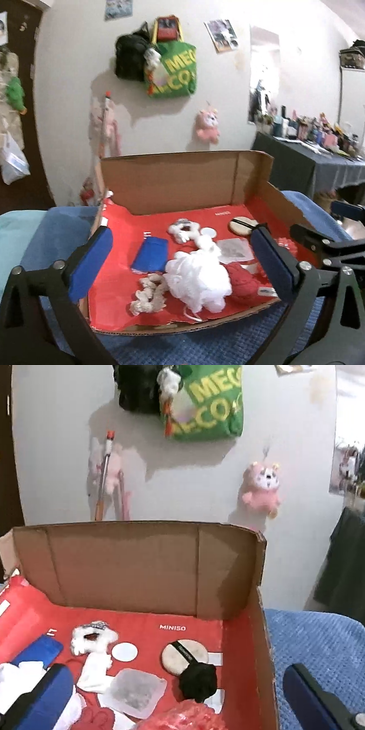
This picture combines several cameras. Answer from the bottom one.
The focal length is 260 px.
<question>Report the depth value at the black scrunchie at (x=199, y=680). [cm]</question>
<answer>22 centimetres</answer>
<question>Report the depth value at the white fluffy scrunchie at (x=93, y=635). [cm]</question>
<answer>29 centimetres</answer>
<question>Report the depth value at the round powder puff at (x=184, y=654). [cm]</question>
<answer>27 centimetres</answer>
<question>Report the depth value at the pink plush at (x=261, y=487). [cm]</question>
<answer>105 centimetres</answer>
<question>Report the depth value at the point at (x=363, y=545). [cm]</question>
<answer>85 centimetres</answer>
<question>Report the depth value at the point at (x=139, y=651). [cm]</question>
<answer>29 centimetres</answer>
